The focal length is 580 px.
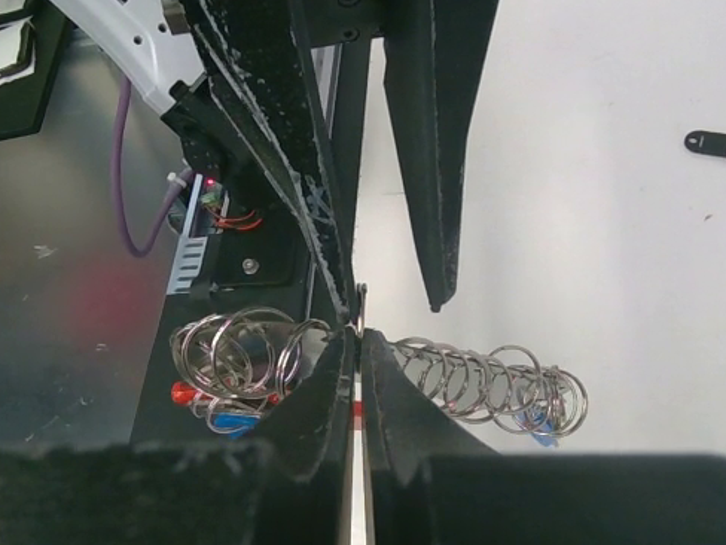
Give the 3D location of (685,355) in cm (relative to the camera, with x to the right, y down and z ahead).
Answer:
(21.5, 5.5, 38.3)

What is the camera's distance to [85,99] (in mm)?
660

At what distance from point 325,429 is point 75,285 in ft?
1.715

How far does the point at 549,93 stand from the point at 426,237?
1.407 ft

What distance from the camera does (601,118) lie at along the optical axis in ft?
1.599

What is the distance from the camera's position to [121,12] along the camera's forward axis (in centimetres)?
36.4

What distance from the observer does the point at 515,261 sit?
0.446m

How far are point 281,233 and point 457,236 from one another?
0.370m

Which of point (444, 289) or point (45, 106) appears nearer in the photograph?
point (444, 289)

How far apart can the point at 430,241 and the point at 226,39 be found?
0.064 metres

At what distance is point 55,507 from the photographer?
0.031 metres

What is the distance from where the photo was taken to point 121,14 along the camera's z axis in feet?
1.193

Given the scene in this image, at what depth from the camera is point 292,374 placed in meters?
0.146

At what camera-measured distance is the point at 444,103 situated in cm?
12.0

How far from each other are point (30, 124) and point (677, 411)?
2.239 feet

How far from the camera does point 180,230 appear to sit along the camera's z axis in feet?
1.775

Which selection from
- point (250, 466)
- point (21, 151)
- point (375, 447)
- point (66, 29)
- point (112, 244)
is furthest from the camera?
point (66, 29)

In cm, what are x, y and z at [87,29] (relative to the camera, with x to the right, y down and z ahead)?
(-17.6, -15.5, 36.8)

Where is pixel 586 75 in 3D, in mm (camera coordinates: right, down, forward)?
(199, -175, 514)

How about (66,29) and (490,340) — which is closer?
(490,340)

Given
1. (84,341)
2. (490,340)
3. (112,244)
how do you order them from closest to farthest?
(490,340), (84,341), (112,244)

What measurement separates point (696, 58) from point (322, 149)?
500mm

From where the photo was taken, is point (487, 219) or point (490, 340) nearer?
point (490, 340)
